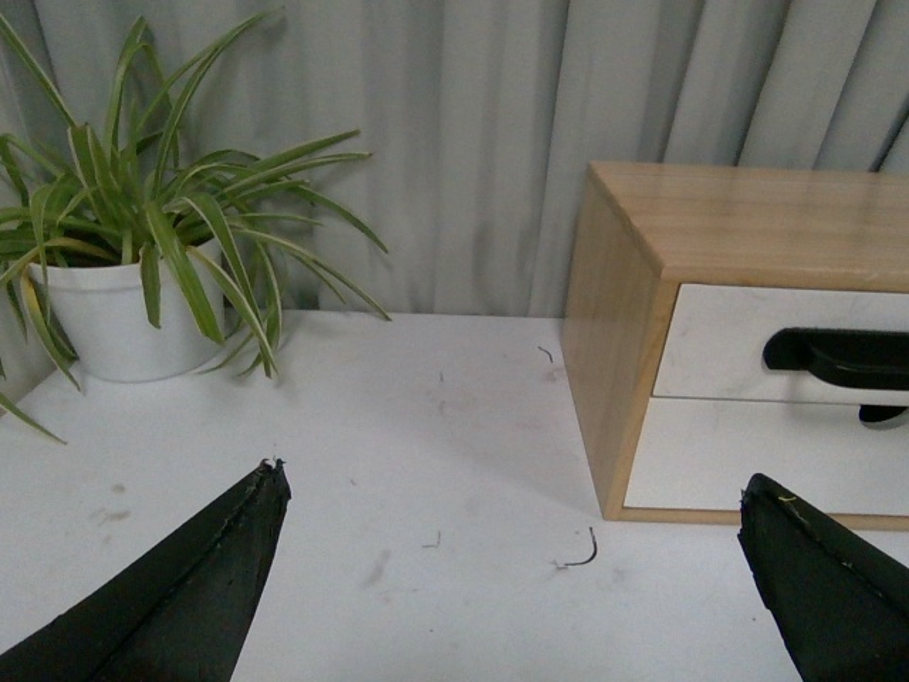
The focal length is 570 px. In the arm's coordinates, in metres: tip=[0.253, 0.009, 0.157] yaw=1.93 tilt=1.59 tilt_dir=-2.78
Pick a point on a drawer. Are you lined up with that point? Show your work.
Drawer: pixel (725, 341)
Where the gripper would land if it went straight down: below the picture
Error right in the picture ≈ 0.159 m
Error up in the picture ≈ 0.222 m
Picture right, in the arm's axes = (cos(yaw), sin(yaw)) = (cos(1.93), sin(1.93)) = (-0.352, 0.936)
Picture up, in the arm's axes = (-sin(yaw), cos(yaw)) = (-0.936, -0.352)
Move = error right × picture right + error up × picture up = 0.159 × (-0.352, 0.936) + 0.222 × (-0.936, -0.352) = (-0.264, 0.071) m
Target = tip + move = (0.253, 0.009) + (-0.264, 0.071) = (-0.011, 0.080) m
Length of the move = √((-0.264)² + 0.071²) = 0.273 m
Lined up (within 0.02 m)? 0.273 ≥ 0.02, so no
